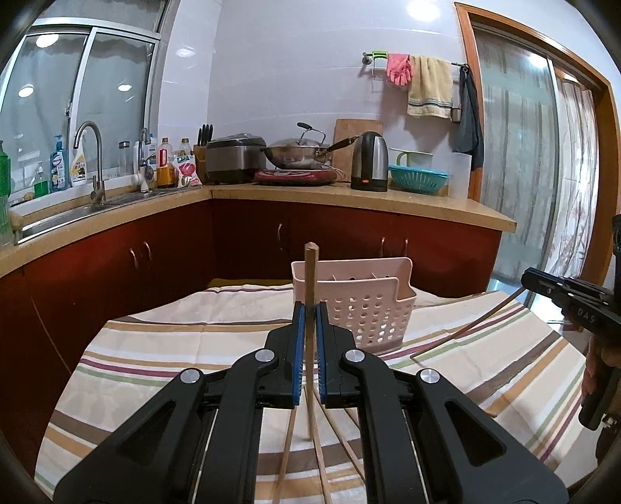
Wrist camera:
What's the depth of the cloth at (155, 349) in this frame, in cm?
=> 32.0 centimetres
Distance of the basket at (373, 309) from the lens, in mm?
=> 313 millimetres
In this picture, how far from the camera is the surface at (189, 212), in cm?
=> 80.4 centimetres
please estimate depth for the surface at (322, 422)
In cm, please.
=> 24.0 centimetres
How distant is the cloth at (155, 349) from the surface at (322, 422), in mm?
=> 293 millimetres
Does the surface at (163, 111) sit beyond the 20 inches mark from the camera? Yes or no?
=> yes
